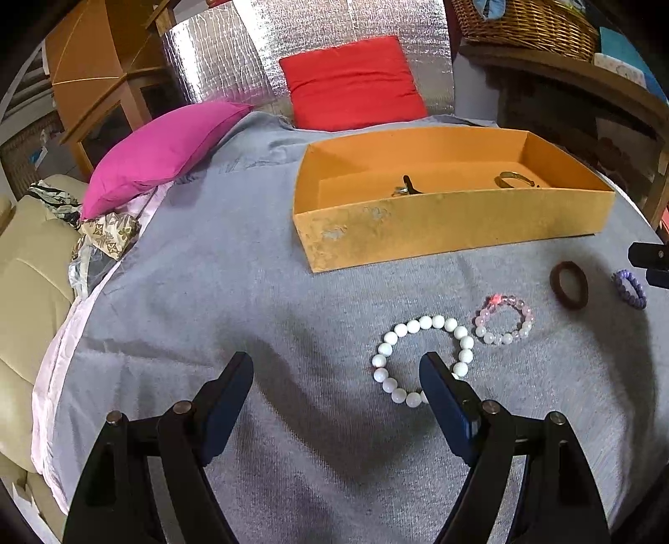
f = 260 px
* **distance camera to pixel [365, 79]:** 58 cm
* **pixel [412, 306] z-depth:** 19 cm
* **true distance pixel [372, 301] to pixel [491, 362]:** 10 cm
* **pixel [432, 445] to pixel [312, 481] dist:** 8 cm
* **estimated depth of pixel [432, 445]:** 12 cm
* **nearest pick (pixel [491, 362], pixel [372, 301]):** pixel [491, 362]
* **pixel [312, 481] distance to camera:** 12 cm
